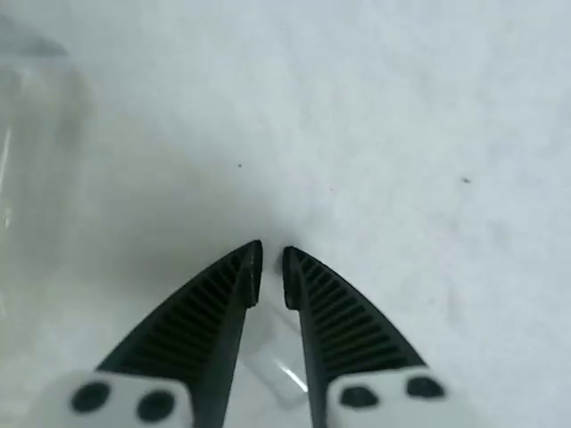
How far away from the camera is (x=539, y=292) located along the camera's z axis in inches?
4.96

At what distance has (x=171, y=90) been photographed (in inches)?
4.20

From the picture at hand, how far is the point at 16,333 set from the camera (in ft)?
0.46

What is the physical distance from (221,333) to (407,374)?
43 millimetres

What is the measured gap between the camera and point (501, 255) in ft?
0.40

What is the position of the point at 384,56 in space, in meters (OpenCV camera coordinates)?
(0.023, -0.040, 0.102)

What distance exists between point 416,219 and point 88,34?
101 millimetres

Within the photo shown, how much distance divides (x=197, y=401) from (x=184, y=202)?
5.8 centimetres

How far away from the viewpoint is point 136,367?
0.08 meters

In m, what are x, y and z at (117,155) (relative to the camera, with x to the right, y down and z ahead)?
(-0.050, -0.017, 0.114)

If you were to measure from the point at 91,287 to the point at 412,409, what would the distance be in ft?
0.34

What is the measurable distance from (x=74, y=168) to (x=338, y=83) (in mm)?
78

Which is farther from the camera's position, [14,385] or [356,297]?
[14,385]

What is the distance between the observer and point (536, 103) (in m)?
0.10

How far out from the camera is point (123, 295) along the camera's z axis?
0.13 meters

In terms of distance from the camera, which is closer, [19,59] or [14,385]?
[19,59]

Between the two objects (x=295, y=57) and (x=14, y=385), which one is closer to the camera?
(x=295, y=57)

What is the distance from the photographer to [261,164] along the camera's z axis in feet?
0.37

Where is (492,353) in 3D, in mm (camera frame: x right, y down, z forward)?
(67, 47, 135)

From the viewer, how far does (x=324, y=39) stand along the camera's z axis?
0.10 metres

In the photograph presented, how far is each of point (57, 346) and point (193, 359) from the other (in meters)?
0.08
